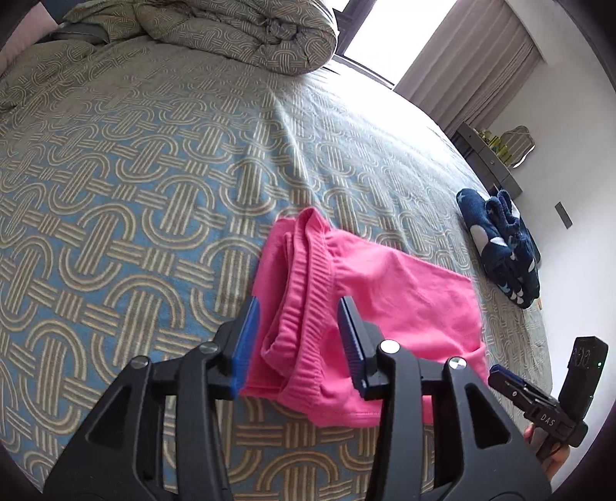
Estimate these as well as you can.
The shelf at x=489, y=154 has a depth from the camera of 1647mm.
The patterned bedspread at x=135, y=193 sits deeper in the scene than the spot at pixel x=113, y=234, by 28mm.
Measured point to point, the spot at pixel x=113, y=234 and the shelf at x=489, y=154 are 2675mm apart.
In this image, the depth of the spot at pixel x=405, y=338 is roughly 181mm.
